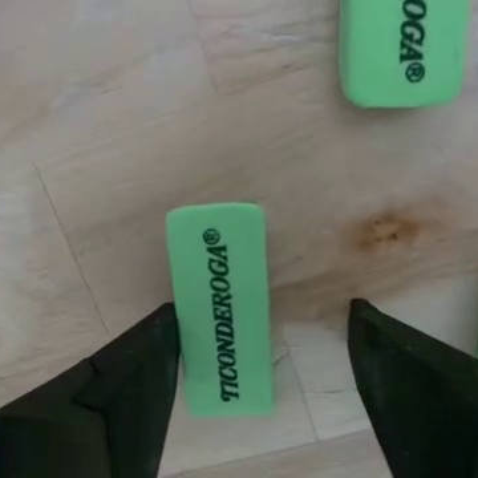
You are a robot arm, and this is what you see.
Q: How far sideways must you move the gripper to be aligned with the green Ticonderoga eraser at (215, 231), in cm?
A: 1.1 cm to the left
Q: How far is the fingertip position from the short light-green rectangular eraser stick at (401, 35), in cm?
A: Approx. 6.9 cm
